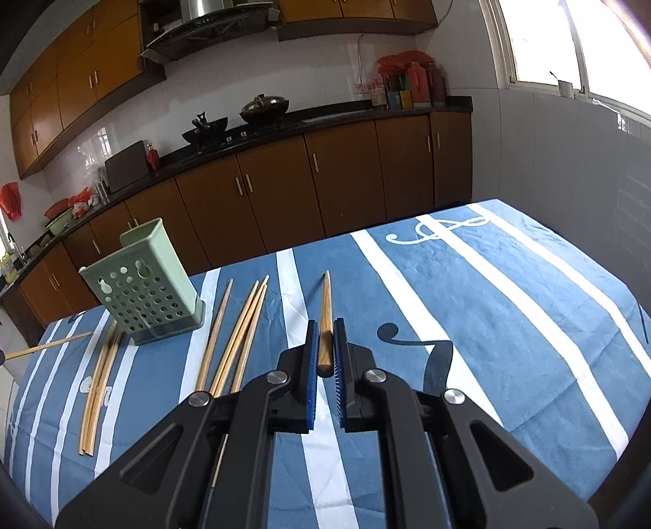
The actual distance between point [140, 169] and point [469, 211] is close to 205.4 centimeters.
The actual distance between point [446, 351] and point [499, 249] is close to 21.4 centimeters.
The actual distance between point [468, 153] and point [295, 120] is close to 126.3 centimeters.
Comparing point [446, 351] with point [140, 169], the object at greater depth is point [140, 169].
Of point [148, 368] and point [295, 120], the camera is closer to point [148, 368].
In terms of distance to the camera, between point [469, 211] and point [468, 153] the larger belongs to point [468, 153].
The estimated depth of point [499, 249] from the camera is 32.2 centimeters.
